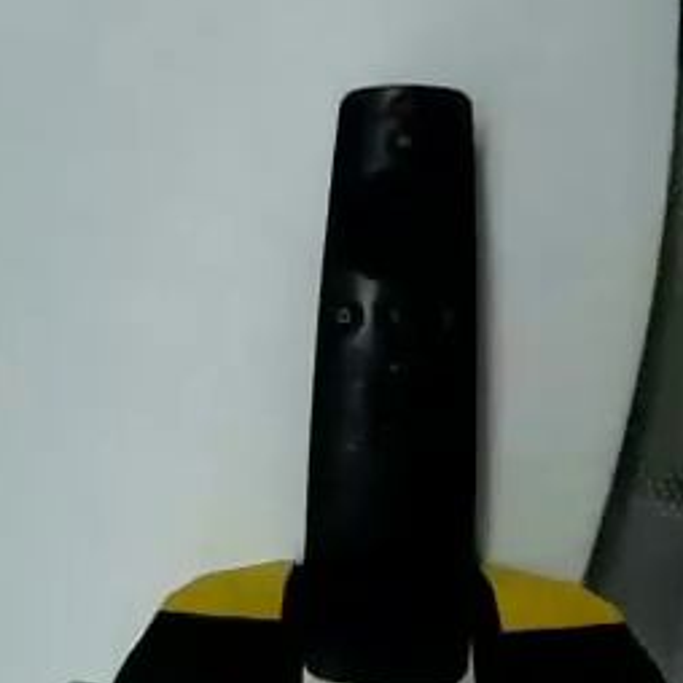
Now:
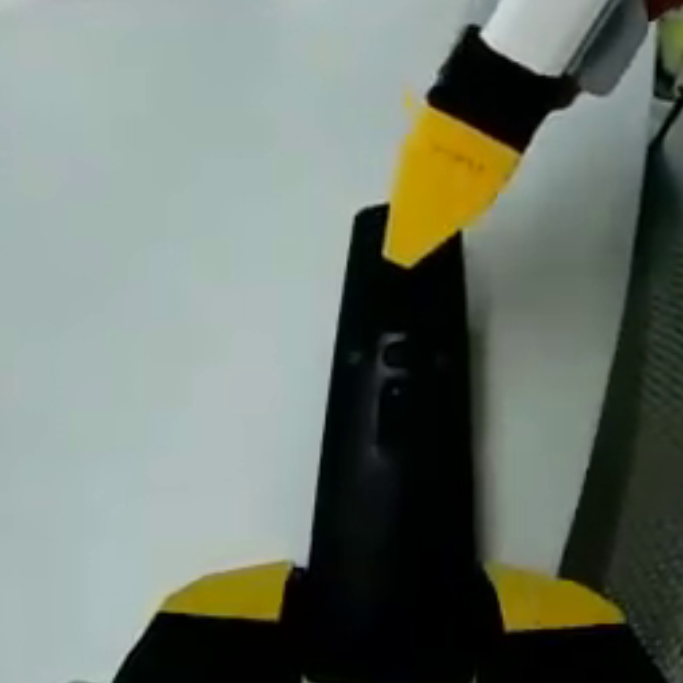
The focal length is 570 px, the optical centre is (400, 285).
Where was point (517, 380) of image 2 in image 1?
[554, 304]
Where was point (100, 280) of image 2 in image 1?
[61, 221]
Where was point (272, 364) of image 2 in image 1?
[277, 307]
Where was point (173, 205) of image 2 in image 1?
[126, 103]
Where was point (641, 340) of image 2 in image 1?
[682, 236]
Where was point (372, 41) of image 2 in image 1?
out of view
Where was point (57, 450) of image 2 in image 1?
[66, 444]
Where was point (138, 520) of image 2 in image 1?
[170, 513]
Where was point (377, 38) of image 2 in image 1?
out of view
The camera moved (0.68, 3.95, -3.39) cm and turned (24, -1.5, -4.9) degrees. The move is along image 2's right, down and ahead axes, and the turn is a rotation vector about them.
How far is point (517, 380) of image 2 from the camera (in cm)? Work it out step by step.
In image 1: (554, 304)
Lens distortion: small
Without the rotation = (554, 304) rotated by (-24, 1.5, 4.9) degrees = (576, 579)
Disparity in y = 579 - 380 = 199 px
Pixels from centre = 579 - 285 = 294 px
Depth = (focal length * move down - pixels from centre * move ahead) / disparity = (570 * 3.95 - 294 * (-3.39)) / 199 = (2251.5 - (-996.66)) / 199 = 3248.16 / 199 = 16.3 cm
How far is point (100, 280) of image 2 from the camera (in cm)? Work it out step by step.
In image 1: (61, 221)
Lens distortion: too large to triangulate
Depth by eye: about 19.3 cm
